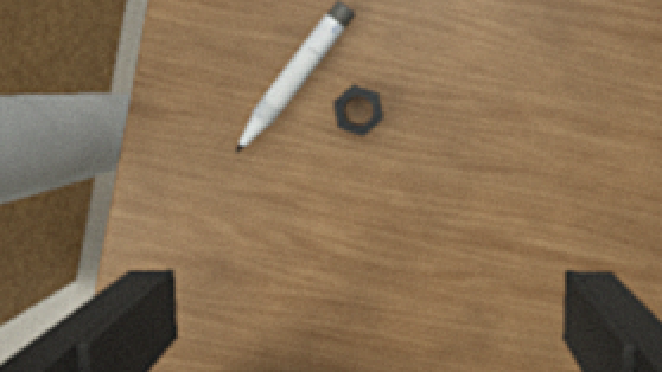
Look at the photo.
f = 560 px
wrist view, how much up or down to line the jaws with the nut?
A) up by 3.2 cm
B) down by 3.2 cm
A) up by 3.2 cm
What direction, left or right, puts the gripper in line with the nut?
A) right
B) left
B) left
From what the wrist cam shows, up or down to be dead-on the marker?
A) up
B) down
A) up
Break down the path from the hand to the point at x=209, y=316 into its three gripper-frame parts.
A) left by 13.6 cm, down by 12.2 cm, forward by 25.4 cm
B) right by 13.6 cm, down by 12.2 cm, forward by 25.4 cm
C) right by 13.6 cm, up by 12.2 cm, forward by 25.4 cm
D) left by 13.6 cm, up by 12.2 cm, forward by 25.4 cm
A) left by 13.6 cm, down by 12.2 cm, forward by 25.4 cm
